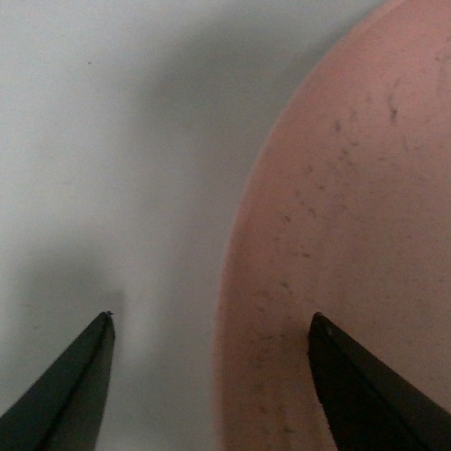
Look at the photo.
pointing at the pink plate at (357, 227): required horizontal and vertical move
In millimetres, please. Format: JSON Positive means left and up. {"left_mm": -45, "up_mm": 16}
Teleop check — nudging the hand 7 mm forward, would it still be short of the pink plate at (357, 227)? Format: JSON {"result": true}
